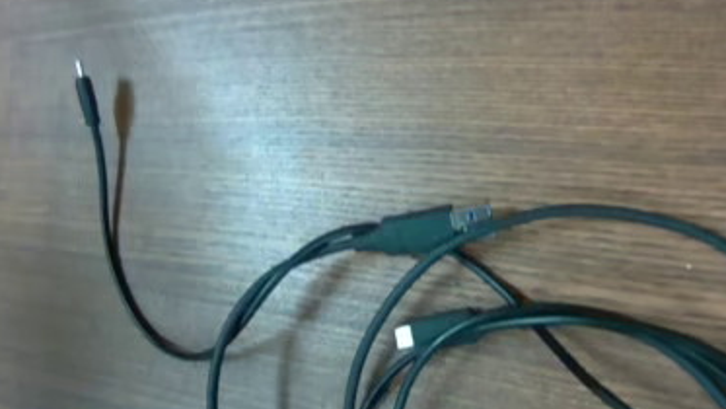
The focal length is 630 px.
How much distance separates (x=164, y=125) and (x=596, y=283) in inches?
7.56

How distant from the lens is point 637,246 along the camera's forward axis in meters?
0.196

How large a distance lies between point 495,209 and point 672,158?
5.8 centimetres

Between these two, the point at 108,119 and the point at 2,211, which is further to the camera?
the point at 2,211

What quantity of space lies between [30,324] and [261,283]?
138 mm

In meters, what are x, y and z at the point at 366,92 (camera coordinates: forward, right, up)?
(0.242, 0.002, 0.042)

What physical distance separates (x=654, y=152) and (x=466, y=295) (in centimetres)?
7.6

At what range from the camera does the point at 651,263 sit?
7.63 inches

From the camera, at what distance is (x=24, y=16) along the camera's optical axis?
330mm

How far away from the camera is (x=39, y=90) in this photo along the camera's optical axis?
319 millimetres

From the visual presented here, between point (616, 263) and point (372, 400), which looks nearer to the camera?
point (616, 263)

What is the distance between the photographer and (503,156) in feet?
0.713

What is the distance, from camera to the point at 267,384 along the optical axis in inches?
9.67

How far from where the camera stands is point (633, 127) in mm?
201

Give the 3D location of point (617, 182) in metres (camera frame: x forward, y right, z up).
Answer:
(0.201, 0.082, 0.007)

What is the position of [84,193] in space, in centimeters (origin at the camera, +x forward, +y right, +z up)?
(29.8, -13.0, 0.5)

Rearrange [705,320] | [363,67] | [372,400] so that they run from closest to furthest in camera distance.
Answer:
1. [705,320]
2. [372,400]
3. [363,67]

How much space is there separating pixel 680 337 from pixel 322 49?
165 mm

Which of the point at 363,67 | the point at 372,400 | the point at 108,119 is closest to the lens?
the point at 372,400

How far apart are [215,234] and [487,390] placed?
0.416ft

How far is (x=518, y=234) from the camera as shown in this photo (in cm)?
21.2

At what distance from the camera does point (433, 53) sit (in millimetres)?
233

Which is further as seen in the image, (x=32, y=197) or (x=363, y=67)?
(x=32, y=197)
